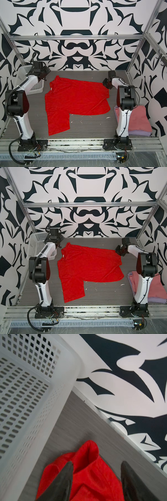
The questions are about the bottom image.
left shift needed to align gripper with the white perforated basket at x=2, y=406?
Yes.
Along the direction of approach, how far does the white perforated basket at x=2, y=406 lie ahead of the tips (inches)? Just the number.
5
